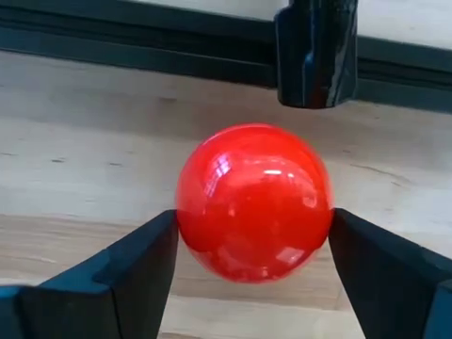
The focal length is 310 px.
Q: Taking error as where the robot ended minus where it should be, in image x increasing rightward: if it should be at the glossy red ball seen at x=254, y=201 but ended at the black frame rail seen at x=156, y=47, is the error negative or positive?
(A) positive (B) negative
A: (B) negative
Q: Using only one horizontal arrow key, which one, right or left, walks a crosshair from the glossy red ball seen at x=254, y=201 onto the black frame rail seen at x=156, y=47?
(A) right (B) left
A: (B) left
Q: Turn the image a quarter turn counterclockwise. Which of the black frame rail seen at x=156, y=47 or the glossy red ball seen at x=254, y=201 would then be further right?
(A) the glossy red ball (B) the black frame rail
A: (A) the glossy red ball
